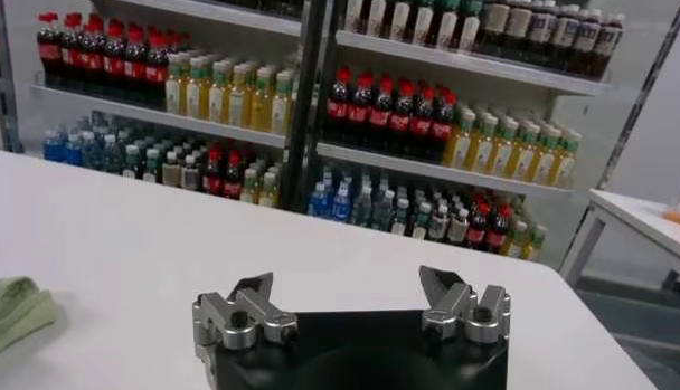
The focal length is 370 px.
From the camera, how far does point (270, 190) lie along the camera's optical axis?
52.32 inches

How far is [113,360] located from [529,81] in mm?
1256

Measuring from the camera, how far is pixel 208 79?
125.1 centimetres

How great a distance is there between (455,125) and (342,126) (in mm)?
379

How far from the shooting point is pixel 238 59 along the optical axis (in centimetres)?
134.9

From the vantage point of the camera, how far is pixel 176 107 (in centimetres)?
125.5

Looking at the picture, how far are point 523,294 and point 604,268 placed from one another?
2039mm

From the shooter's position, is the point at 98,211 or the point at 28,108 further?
the point at 28,108

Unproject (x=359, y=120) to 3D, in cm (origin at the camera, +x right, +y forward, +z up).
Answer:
(6.5, 123.9, 24.9)

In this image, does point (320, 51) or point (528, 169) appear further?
point (528, 169)

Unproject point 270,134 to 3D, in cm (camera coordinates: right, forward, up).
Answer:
(-23.5, 124.5, 20.2)

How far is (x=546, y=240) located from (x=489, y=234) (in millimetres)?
248

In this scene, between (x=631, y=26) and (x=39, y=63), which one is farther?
(x=39, y=63)

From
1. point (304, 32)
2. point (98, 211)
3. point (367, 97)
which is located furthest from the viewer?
point (367, 97)

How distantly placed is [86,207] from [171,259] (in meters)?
0.163

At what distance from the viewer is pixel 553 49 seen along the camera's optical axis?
1.163 meters

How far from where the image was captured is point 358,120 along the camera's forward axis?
123.9cm

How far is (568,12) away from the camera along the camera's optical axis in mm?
1121

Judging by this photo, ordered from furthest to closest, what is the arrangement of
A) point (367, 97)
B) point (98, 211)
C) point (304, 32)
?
point (367, 97)
point (304, 32)
point (98, 211)

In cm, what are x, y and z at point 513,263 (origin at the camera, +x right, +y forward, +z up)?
(26.1, 55.5, -10.3)

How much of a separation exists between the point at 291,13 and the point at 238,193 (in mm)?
631

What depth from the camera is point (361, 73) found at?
144.6 cm

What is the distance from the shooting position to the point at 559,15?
112.9 centimetres
